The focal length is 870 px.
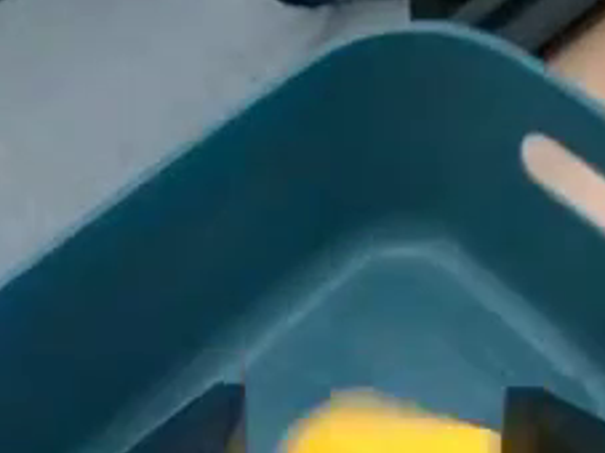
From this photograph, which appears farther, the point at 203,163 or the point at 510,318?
the point at 510,318

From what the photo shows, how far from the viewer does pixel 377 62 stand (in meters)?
0.169

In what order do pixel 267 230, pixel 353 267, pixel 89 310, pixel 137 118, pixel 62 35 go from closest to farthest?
pixel 89 310
pixel 267 230
pixel 353 267
pixel 137 118
pixel 62 35

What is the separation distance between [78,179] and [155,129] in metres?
0.134

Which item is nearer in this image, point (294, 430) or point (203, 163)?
point (203, 163)

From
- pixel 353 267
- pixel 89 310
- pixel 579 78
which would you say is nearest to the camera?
pixel 89 310

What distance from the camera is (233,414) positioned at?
9.5 cm

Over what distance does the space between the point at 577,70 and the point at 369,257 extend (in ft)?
0.277

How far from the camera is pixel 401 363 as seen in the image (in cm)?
19.1

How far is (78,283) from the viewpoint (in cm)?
15.0

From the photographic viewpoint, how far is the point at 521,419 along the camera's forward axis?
9.7 centimetres

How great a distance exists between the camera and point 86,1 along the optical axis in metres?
1.416

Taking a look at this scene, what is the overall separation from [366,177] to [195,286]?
0.150 feet

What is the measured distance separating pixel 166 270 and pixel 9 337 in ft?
0.108

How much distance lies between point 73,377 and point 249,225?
0.150 feet

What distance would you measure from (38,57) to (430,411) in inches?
50.45

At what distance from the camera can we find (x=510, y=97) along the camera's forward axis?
0.551ft

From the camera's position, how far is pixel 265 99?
0.519 ft

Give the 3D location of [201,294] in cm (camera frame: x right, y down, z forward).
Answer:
(-2.1, 1.4, 17.8)

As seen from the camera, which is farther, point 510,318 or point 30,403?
point 510,318

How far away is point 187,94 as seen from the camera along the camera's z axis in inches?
50.95

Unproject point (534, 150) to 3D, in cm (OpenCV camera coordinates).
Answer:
(4.7, -1.5, 17.6)

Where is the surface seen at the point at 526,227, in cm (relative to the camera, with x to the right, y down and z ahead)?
(4.8, 0.1, 18.5)
